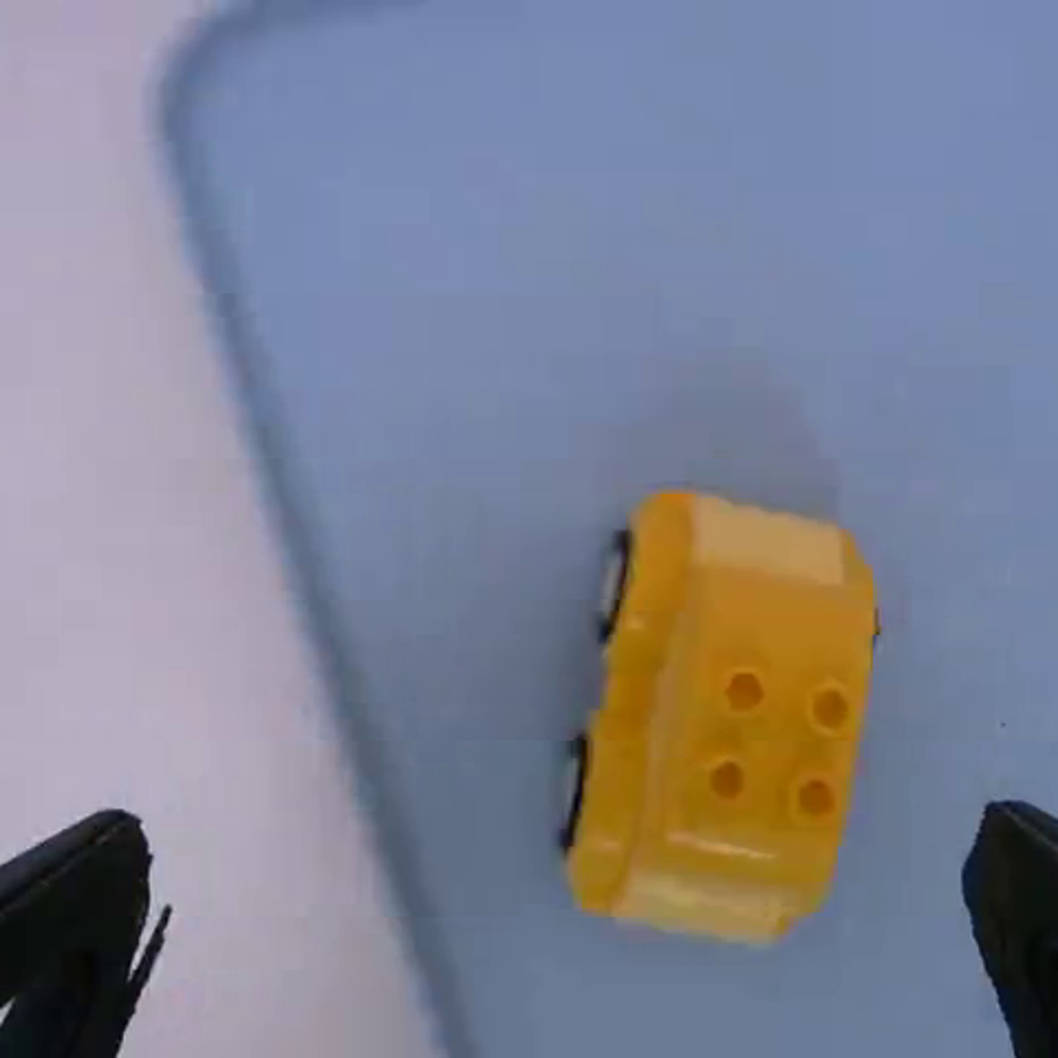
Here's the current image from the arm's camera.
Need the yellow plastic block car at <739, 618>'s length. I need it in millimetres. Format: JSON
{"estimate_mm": 90}
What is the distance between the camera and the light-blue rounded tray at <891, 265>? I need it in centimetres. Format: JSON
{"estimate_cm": 22.8}
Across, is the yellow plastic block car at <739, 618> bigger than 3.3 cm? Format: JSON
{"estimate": true}
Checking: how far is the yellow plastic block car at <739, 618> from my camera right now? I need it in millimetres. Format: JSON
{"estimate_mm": 169}
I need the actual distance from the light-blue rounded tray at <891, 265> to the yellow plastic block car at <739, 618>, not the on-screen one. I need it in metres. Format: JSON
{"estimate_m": 0.118}
